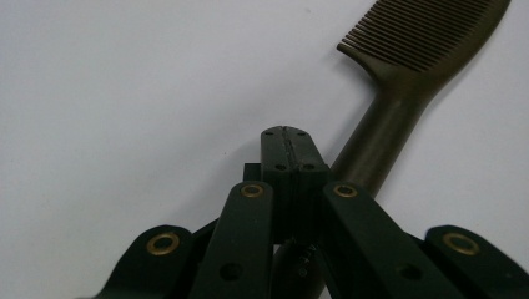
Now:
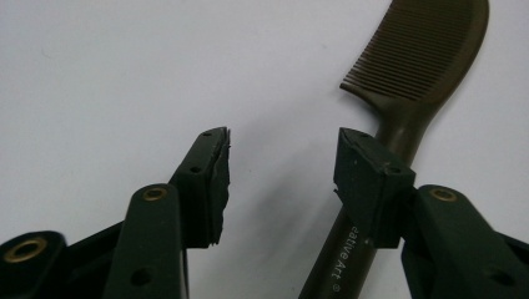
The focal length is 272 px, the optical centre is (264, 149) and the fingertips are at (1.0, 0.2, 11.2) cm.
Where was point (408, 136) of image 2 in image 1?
[407, 110]
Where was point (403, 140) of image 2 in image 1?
[399, 114]
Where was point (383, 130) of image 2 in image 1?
[379, 102]
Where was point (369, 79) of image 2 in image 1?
[372, 42]
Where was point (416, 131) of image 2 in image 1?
[415, 105]
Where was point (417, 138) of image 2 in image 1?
[416, 113]
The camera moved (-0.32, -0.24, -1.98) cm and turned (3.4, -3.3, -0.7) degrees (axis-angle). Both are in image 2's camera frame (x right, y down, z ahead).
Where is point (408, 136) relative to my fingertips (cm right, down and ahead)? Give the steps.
In image 1: (407, 110)
Lens distortion: small
Without the rotation = (407, 110) rotated by (-3.4, 3.3, 0.7) degrees = (427, 127)
Disparity in x = 427 - 408 = 19 px
Pixels from centre = 427 - 264 = 163 px
Depth = (focal length * move right - pixels from centre * move ahead) / disparity = (272 * (-0.32) - 163 * (-1.98)) / 19 = (-87.04 - (-322.74)) / 19 = 235.7 / 19 = 12.4 cm
Right of the camera = (x - centre x) * depth / focal length = (408 - 264) * 12.4 / 272 = 6.6 cm
Down from the camera = (y - centre y) * depth / focal length = (136 - 149) * 12.4 / 272 = -0.6 cm
From the fingertips = (right, down, depth) - fingertips = (6.6, -0.6, 12.4) - (1.0, 0.2, 11.2) = (5.6, -0.8, 1.2) cm
If I closed now, would that point be between the fingertips? no
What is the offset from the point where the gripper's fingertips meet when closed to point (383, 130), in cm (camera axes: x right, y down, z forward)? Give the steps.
In image 1: (379, 102)
Lens distortion: small
Without the rotation = (379, 102) rotated by (-3.4, 3.3, 0.7) degrees = (397, 119)
Disparity in x = 397 - 383 = 14 px
Pixels from centre = 397 - 264 = 133 px
Depth = (focal length * move right - pixels from centre * move ahead) / disparity = (272 * (-0.32) - 133 * (-1.98)) / 14 = (-87.04 - (-263.34)) / 14 = 176.3 / 14 = 12.6 cm
Right of the camera = (x - centre x) * depth / focal length = (383 - 264) * 12.6 / 272 = 5.5 cm
Down from the camera = (y - centre y) * depth / focal length = (130 - 149) * 12.6 / 272 = -0.9 cm
From the fingertips = (right, down, depth) - fingertips = (5.5, -0.9, 12.6) - (1.0, 0.2, 11.2) = (4.5, -1.1, 1.4) cm
If I closed now, would that point be between the fingertips? no
